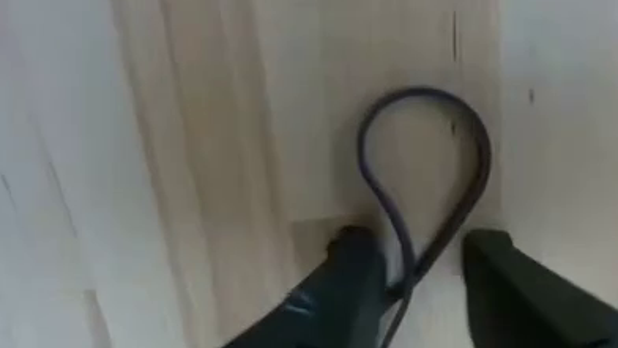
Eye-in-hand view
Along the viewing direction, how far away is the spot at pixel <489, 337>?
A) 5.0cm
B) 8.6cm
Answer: B
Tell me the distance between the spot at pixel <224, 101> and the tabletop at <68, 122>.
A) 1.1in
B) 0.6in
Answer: A
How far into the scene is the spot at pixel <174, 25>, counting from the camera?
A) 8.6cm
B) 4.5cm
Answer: A
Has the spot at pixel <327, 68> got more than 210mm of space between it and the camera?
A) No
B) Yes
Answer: A
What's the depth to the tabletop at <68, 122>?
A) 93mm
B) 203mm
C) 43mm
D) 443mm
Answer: A
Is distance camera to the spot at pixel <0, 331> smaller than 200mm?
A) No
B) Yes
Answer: B
